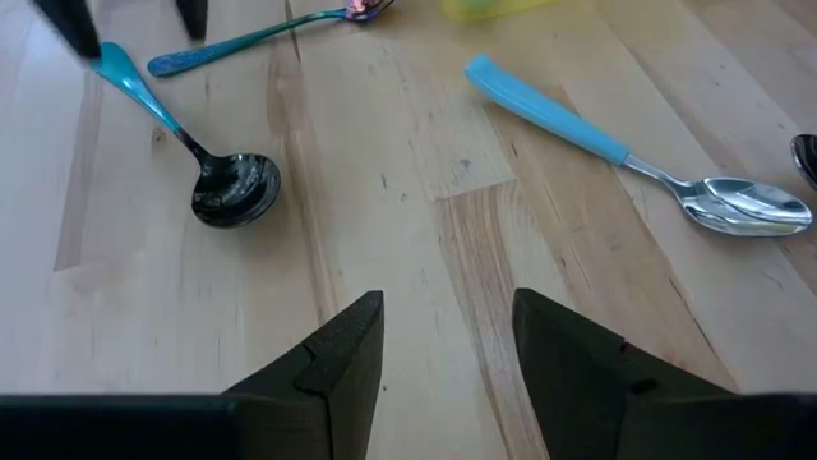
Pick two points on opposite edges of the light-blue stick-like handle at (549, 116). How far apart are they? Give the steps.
Physical size ≈ 8.7 cm
Opposite edges: (467, 64), (621, 162)
Size in the image = √((621 - 467)² + (162 - 64)²) = 183 px
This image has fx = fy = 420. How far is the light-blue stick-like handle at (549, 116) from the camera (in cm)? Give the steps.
Distance = focal length × physical size / size in the image = 420 × 8.7 / 183 = 20.0 cm
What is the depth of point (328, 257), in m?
0.181
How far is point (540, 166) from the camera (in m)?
0.194
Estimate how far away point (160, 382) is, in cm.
16.3
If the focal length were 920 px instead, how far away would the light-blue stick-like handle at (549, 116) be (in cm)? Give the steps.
Distance = focal length × physical size / size in the image = 920 × 8.7 / 183 = 43.7 cm
